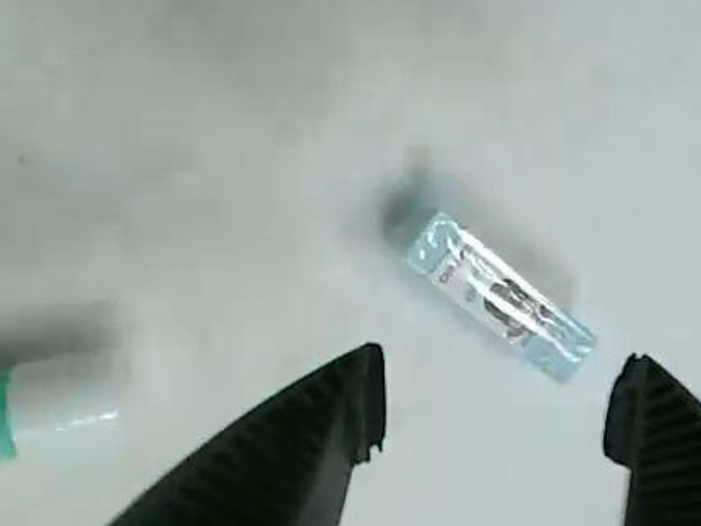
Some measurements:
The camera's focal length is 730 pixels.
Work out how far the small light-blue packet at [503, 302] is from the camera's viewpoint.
0.204 m
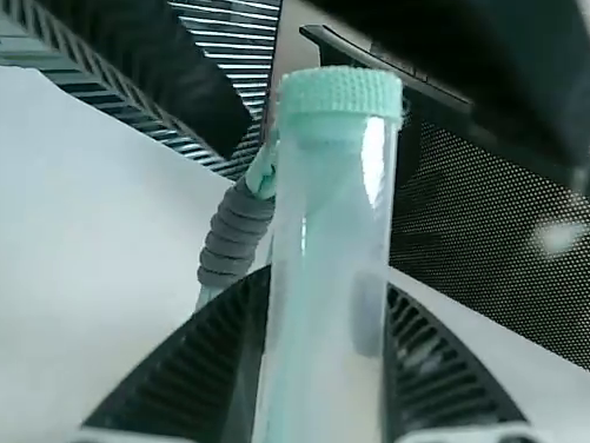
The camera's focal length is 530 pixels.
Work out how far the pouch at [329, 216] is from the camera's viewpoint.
0.114 m
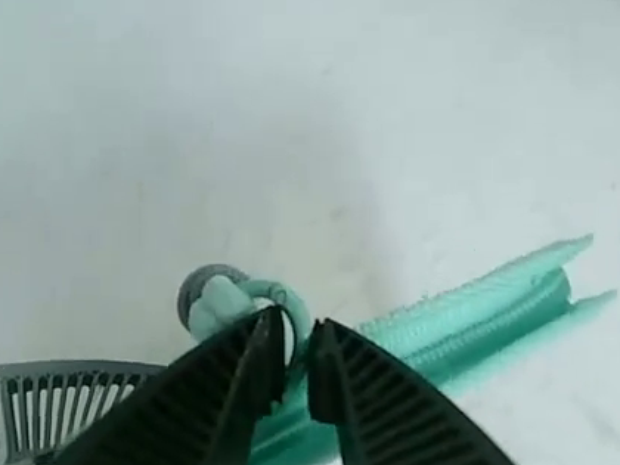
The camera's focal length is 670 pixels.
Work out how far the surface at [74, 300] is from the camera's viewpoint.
0.328 m
